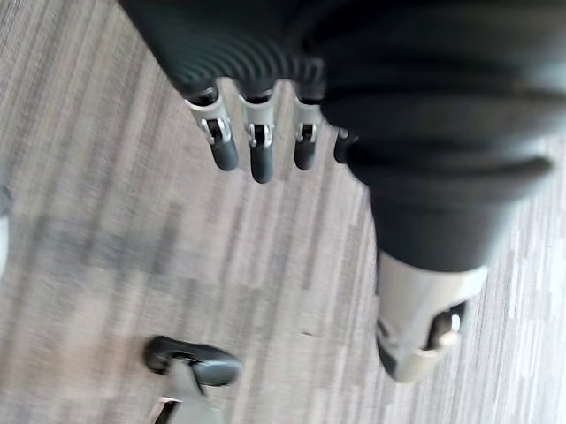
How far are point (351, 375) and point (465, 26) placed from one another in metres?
0.850

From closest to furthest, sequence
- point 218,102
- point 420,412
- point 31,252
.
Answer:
1. point 218,102
2. point 31,252
3. point 420,412

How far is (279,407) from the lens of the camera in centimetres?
65.0

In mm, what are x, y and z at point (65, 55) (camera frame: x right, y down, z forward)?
(-388, -282, 458)

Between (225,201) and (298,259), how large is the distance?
228mm

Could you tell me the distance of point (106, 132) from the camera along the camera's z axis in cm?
48.4

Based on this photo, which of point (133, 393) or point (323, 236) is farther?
point (323, 236)

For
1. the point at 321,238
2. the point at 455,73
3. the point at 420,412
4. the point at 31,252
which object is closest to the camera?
the point at 455,73

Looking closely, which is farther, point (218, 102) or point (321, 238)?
point (321, 238)

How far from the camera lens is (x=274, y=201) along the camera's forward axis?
0.636m

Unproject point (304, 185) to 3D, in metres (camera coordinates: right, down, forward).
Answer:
(0.033, -0.085, 0.675)

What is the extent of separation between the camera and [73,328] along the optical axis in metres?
0.469

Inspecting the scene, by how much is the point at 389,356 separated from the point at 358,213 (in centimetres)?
62.3

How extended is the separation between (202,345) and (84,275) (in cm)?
25.7

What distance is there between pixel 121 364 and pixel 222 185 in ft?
1.274

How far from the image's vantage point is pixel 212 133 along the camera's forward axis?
0.490ft

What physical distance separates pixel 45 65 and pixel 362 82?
615 mm

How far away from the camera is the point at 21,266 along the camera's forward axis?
43.3 centimetres

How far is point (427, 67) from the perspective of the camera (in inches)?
2.67

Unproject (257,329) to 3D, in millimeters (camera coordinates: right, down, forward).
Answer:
(-78, 252, 619)

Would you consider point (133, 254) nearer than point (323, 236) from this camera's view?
Yes

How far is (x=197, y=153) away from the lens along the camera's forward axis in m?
0.552

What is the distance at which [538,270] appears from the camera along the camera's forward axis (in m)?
1.148
